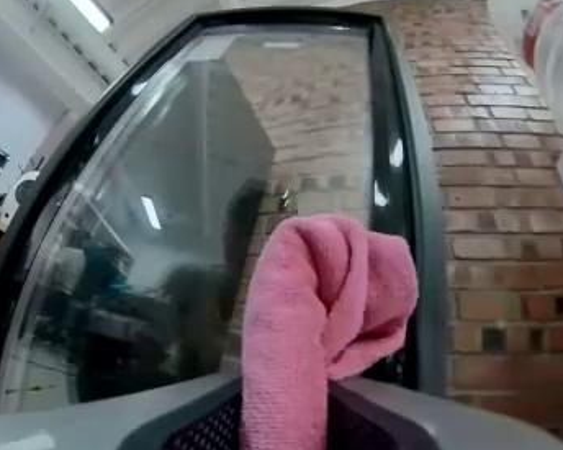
Measure the pink cloth at column 313, row 352 to the spot at column 441, row 190, straight line. (Unit: centimeters) No need to be exact.
Answer: roughly 56 centimetres
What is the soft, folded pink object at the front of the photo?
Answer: It is a pink cloth.
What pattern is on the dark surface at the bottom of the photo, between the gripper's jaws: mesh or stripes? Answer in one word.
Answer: Mesh
Is the spot at column 351, row 228 in excess of 20 centimetres from the lens?
Answer: no
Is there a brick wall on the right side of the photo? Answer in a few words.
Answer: Yes, there is.
